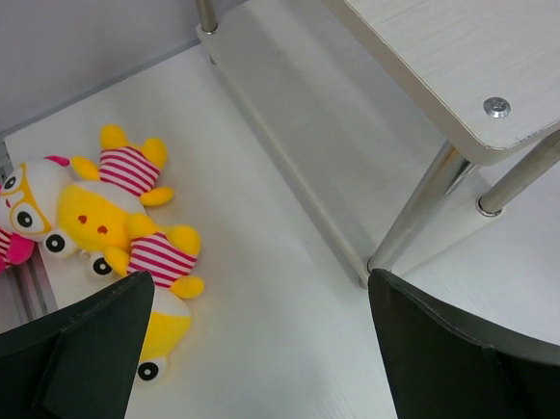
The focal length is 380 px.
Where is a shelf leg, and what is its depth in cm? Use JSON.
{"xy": [544, 156], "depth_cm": 34.3}
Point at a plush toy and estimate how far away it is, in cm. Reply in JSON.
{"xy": [130, 166], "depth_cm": 52.4}
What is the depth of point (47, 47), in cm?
58.7
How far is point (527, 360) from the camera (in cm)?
6.1
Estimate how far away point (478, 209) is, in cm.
45.4
